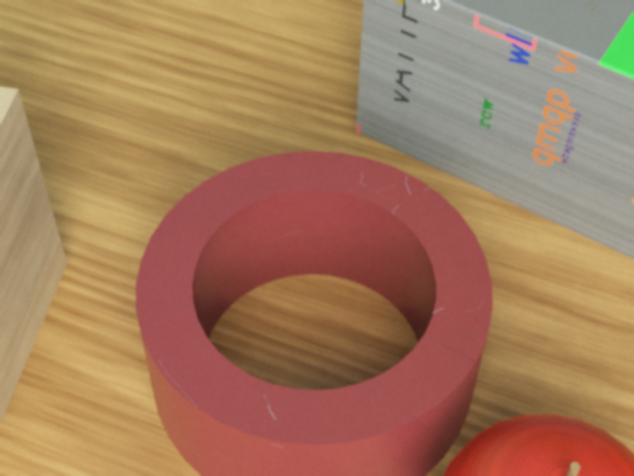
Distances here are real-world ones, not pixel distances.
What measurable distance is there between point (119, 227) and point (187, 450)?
104 mm

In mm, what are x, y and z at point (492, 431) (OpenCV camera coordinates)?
(50, 55, 314)

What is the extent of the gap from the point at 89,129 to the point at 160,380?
0.153 meters

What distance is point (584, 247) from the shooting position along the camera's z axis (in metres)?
0.417

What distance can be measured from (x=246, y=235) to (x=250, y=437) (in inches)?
3.29

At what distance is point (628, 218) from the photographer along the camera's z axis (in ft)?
1.310

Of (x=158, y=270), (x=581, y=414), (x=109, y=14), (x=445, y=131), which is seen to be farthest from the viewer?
(x=109, y=14)

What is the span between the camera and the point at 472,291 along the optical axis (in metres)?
0.345

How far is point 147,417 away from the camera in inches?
14.59

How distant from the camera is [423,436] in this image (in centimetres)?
33.2

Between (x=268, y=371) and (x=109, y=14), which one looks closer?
(x=268, y=371)

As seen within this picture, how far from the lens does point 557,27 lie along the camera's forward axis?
0.368 metres

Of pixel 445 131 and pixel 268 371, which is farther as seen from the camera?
pixel 445 131

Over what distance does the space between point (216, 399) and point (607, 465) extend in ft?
0.362

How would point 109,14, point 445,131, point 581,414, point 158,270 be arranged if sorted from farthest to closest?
point 109,14 > point 445,131 > point 581,414 > point 158,270

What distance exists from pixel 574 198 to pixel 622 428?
0.284ft

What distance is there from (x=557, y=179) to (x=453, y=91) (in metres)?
0.050

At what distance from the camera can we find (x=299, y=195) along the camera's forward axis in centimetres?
37.1

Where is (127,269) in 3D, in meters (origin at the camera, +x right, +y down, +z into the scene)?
(-0.070, 0.011, 0.408)

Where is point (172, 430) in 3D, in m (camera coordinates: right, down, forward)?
(-0.046, 0.061, 0.354)

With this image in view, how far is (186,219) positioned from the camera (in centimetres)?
36.1

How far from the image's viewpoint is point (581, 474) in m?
0.294

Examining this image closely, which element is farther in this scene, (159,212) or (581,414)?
(159,212)
